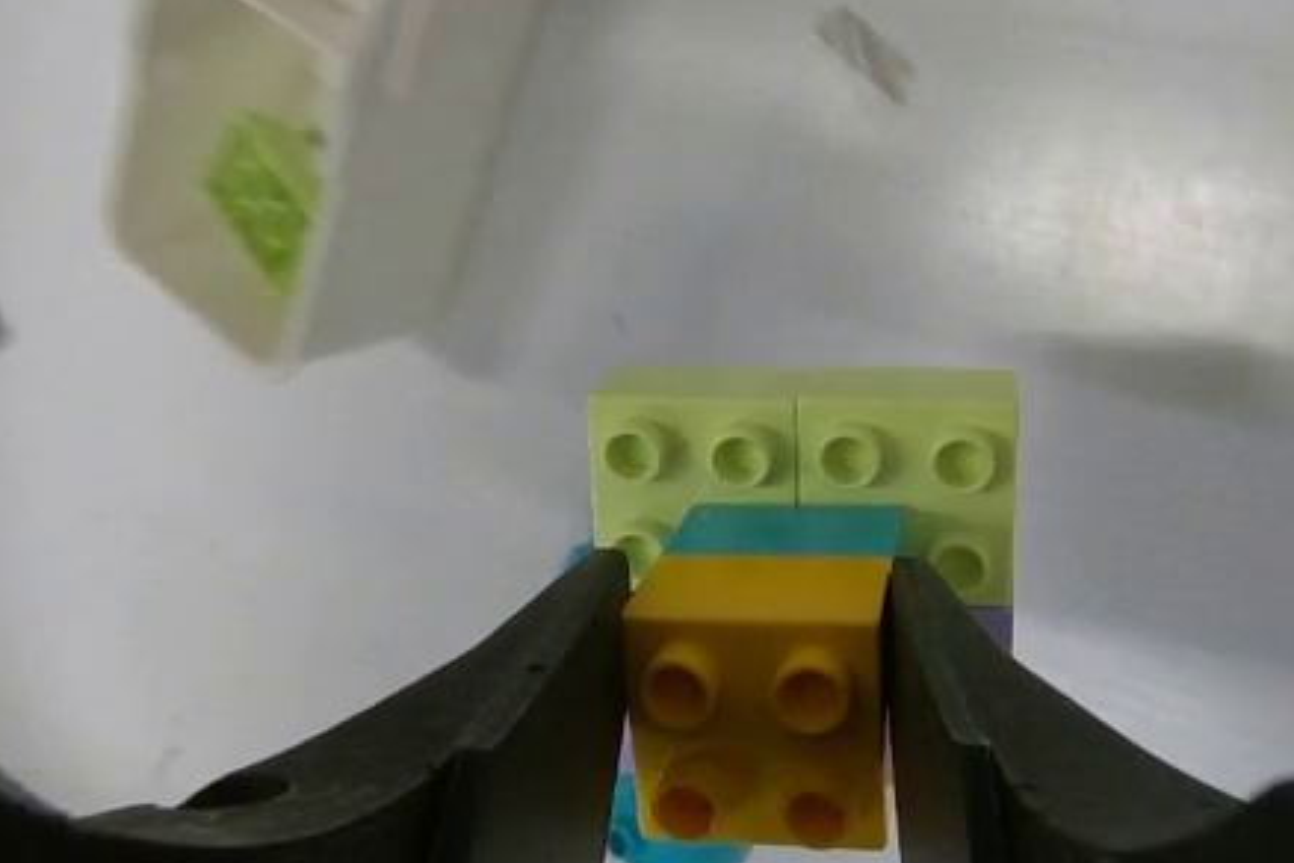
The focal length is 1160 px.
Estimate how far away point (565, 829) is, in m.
0.11
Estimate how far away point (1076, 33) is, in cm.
25.9
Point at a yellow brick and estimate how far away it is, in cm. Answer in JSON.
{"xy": [754, 651], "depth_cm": 13.3}
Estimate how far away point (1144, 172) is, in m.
0.26
